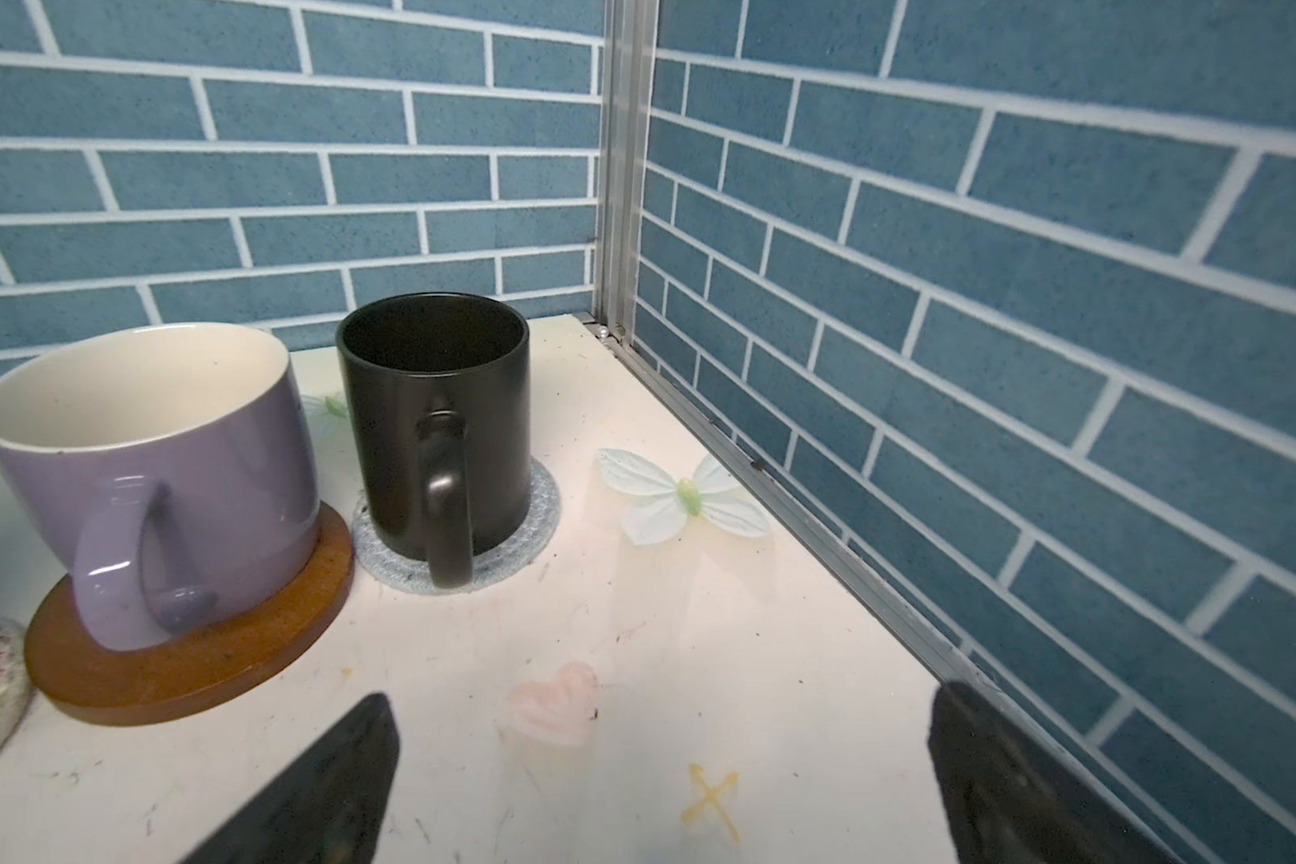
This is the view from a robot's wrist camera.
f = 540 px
Input: Name the side of the brown disc where the pale woven round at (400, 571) is, right or left.
Output: Right
Input: If the pale woven round were mistakenly moved to exactly where the brown disc is, would it shift to the left or right?
Output: Left
Input: If the lavender cup at (197, 434) and the black cup at (432, 351) were lined up directly in front of the lens without changing how far each is from it, which would be at least partly hidden, the black cup at (432, 351) or the lavender cup at (197, 434)?
Output: The black cup
Input: Which side of the black cup at (432, 351), right or left as the camera sees it, would you poke so that it slides farther from the lavender cup at (197, 434)?
Output: Left
